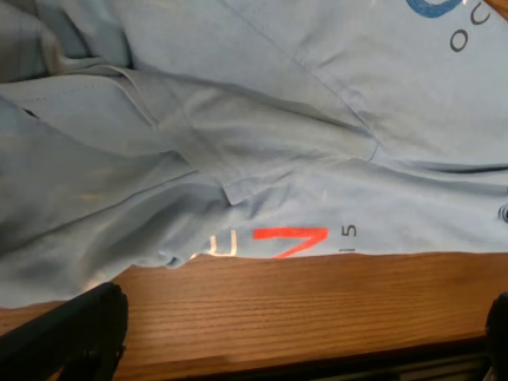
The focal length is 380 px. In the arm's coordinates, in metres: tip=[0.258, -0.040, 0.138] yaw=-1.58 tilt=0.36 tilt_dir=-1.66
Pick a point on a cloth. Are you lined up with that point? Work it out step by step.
Cloth: at (252, 105)
Where the gripper would land: (222, 124)
Gap right in the picture ≈ 0.018 m
Gap up in the picture ≈ 0.008 m
Picture right, in the arm's axes = (cos(yaw), sin(yaw)) = (cos(-1.58), sin(-1.58)) = (-0.009, -1.000)
Picture up, in the arm's axes = (-sin(yaw), cos(yaw)) = (1.000, -0.009)
Move = gap right × picture right + gap up × picture up = 0.018 × (-0.009, -1.000) + 0.008 × (1.000, -0.009) = (0.008, -0.018) m
Goal = tip + move = (0.258, -0.040) + (0.008, -0.018) = (0.266, -0.058) m
Distance to move = √(0.008² + (-0.018)²) = 0.01970 m
Lined up (within 0.02 m)? 0.01970 < 0.02, so yes
